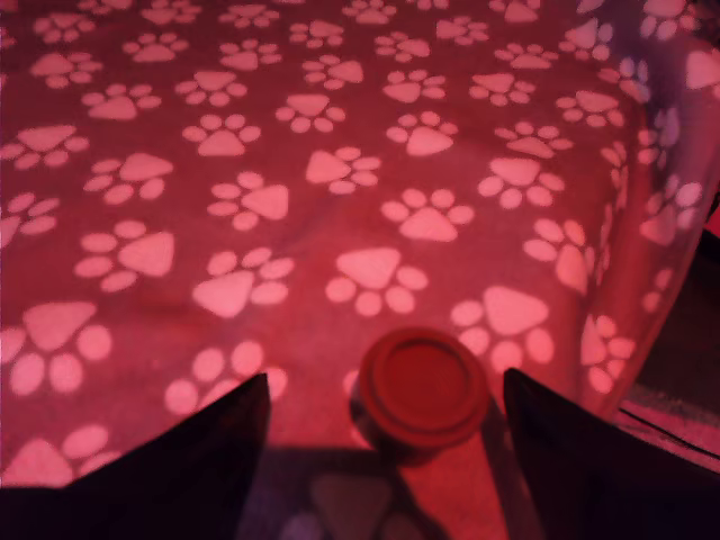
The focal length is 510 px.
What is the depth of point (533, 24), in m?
0.302
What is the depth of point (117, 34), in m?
0.274
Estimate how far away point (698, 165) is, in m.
0.218
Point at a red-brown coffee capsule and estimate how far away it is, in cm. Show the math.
Location: (421, 387)
Endpoints: (372, 345), (461, 443)
Size in pixels = √((461 − 372)² + (443 − 345)²) = 132 px
True size ≈ 3.0 cm
Depth = focal length × true size / size in pixels = 510 × 3.0 / 132 = 11.6 cm
